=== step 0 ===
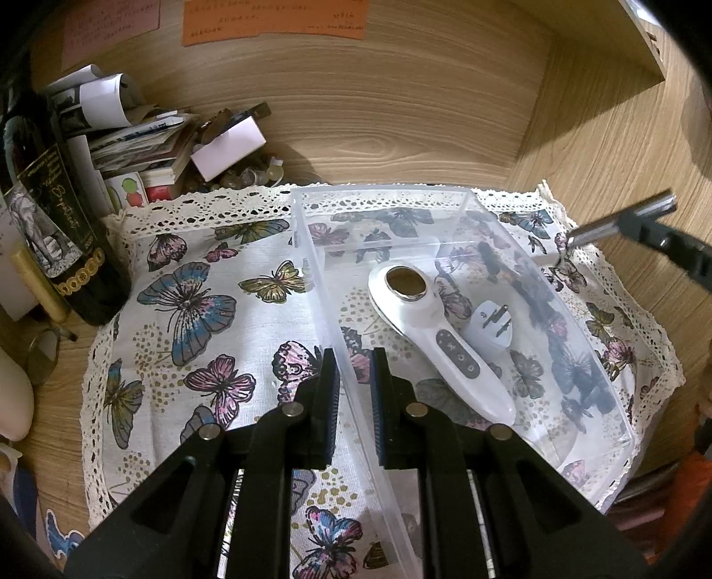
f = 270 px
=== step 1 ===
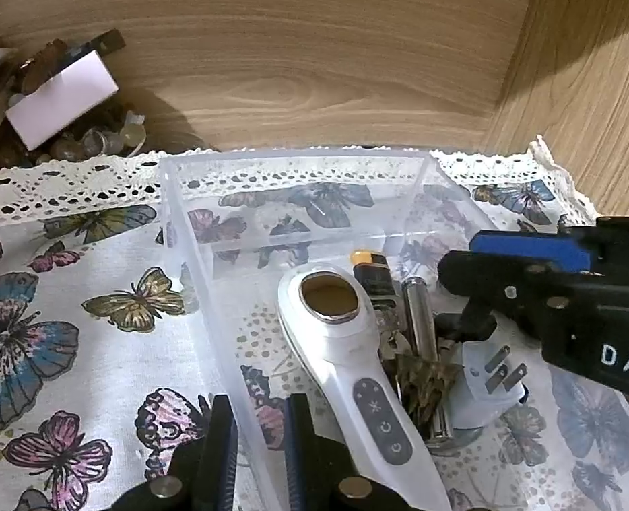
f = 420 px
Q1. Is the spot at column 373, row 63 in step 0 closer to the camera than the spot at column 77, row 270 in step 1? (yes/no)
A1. no

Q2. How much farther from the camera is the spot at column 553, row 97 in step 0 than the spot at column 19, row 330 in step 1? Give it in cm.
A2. 10.2 centimeters

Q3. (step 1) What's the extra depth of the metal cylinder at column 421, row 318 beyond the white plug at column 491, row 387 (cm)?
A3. 3.2 centimeters

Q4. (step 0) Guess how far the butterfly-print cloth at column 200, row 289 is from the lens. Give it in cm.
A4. 19.9 centimeters

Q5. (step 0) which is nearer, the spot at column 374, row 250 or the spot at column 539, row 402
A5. the spot at column 539, row 402

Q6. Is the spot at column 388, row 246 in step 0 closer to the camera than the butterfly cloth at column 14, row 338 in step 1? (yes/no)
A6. no

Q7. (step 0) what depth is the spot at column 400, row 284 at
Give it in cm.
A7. 18.8 centimeters

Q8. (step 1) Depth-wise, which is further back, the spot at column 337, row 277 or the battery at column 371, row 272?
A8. the battery at column 371, row 272

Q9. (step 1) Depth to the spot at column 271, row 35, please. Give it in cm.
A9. 31.9 centimeters

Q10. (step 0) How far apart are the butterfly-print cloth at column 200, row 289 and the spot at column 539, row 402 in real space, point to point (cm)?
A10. 29.5 centimeters

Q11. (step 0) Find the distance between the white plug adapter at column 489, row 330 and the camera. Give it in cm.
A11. 18.3 centimeters

